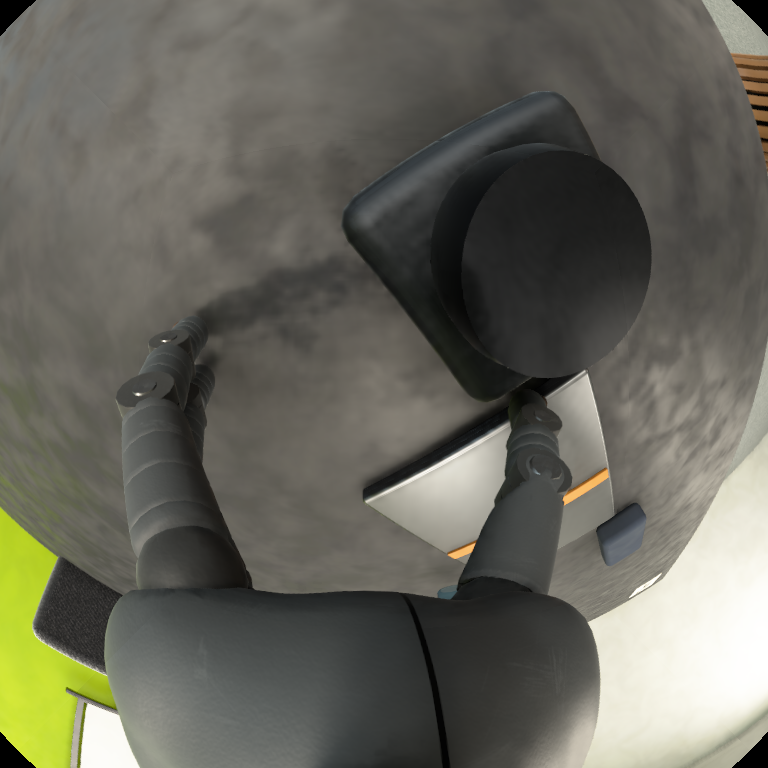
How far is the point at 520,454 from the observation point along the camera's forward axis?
0.309 ft

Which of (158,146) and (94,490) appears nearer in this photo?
(158,146)

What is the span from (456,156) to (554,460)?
0.097 m

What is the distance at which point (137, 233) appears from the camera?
0.096m

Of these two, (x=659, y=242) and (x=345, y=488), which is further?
(x=345, y=488)

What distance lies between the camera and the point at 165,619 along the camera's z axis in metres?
0.022

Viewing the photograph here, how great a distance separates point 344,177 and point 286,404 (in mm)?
107

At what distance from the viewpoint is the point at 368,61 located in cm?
7.1

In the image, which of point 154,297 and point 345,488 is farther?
point 345,488

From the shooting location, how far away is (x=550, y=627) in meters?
0.032

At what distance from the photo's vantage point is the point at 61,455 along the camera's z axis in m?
0.167

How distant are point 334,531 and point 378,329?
163mm

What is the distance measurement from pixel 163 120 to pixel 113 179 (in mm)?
36

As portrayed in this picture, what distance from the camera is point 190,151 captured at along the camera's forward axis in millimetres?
82

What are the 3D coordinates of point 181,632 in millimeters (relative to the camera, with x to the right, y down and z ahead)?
(-22, 27, 21)

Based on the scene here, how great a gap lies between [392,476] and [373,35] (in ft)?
0.712

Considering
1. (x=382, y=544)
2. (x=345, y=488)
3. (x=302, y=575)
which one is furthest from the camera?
(x=302, y=575)

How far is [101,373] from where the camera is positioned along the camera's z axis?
0.131m

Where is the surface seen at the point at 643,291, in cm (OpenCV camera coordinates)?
(7.7, -2.7, 6.7)

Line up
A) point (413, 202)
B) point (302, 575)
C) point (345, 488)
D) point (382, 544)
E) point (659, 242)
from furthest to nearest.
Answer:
1. point (302, 575)
2. point (382, 544)
3. point (345, 488)
4. point (659, 242)
5. point (413, 202)

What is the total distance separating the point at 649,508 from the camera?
0.277m

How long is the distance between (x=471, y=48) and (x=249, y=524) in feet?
1.018

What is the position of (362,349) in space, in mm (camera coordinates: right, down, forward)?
(-9, -15, 137)
